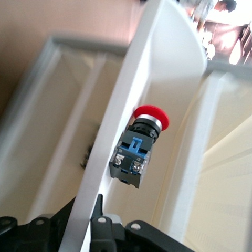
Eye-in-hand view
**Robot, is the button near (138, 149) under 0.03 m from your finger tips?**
No

